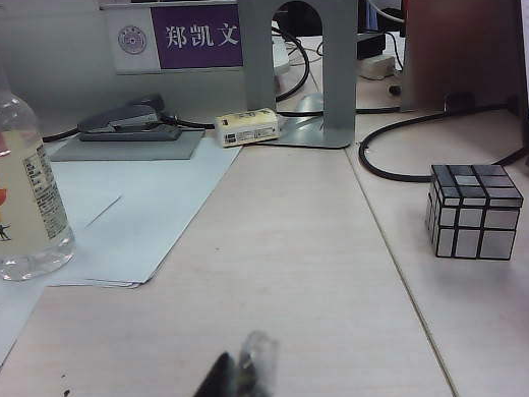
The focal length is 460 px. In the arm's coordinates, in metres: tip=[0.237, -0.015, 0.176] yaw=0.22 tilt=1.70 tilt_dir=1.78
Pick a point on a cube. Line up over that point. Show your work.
Cube: pixel (473, 201)
Going straight down, the gripper lands: below the image
Offset right in the image ≈ 0.147 m
Offset up in the image ≈ 0.246 m
Image right, in the arm's axes = (cos(yaw), sin(yaw)) = (cos(0.22), sin(0.22)) = (0.976, 0.218)
Image up, in the arm's axes = (-sin(yaw), cos(yaw)) = (-0.218, 0.976)
Move = offset right · image right + offset up · image up = 0.147 · (0.976, 0.218) + 0.246 · (-0.218, 0.976) = (0.090, 0.272) m
New position = tip + move = (0.237, -0.015) + (0.090, 0.272) = (0.327, 0.257) m
Length of the move = √(0.090² + 0.272²) = 0.287 m
Lined up before the move (within 0.02 m)? 0.287 ≥ 0.02, so no
